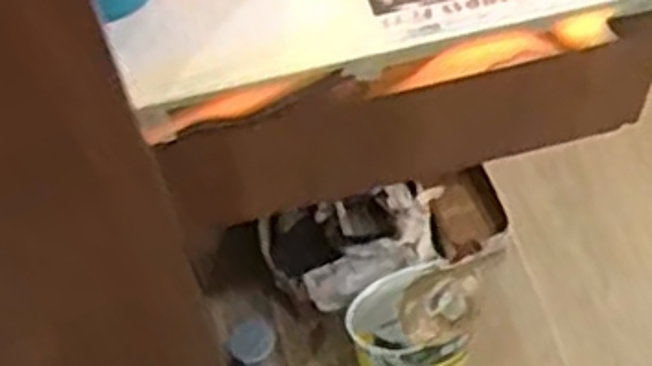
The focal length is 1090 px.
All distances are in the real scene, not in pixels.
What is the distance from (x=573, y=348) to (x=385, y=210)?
35.3 centimetres

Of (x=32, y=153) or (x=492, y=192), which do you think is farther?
(x=492, y=192)

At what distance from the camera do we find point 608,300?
1655 millimetres

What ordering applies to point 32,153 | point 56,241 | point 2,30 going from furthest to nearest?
point 56,241 > point 32,153 > point 2,30

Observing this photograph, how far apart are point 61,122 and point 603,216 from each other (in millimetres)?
967

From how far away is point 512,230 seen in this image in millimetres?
1680

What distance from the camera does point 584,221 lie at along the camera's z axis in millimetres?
1703

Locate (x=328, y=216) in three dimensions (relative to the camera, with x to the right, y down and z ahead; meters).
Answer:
(0.004, 0.049, 1.612)

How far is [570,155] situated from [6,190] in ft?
3.17

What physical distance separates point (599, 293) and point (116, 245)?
2.655ft

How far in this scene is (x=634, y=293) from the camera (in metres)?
1.66

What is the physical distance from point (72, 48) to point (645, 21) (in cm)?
51.2

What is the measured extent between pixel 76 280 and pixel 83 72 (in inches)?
12.23

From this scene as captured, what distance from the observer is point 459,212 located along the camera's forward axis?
1.62 metres

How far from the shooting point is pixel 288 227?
1.62 meters

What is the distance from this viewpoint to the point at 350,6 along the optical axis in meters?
0.95

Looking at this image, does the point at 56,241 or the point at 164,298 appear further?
the point at 164,298

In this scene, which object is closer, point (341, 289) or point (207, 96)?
point (207, 96)

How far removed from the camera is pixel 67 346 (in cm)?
126.7

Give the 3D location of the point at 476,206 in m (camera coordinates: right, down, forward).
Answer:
(0.226, 0.036, 1.637)

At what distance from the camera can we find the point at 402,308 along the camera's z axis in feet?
4.59

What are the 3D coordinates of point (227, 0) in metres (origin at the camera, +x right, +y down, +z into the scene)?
(-0.084, -0.156, 0.948)

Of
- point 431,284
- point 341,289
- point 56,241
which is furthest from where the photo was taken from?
point 341,289
